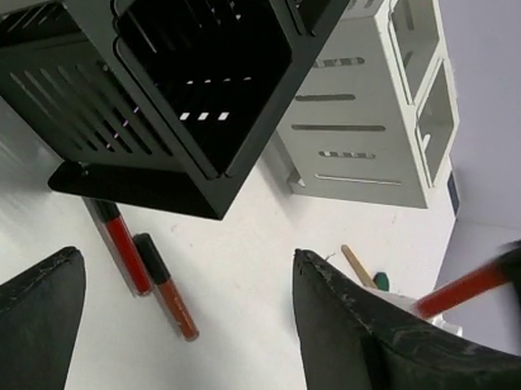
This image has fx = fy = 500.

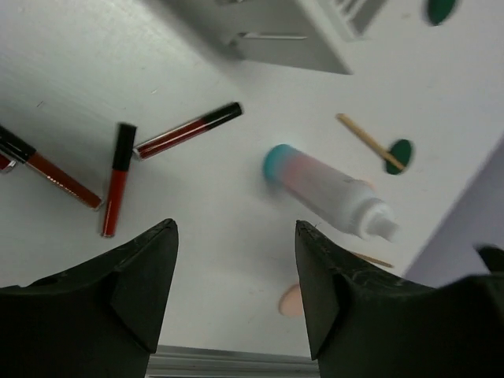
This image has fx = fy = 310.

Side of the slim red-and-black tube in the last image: left.
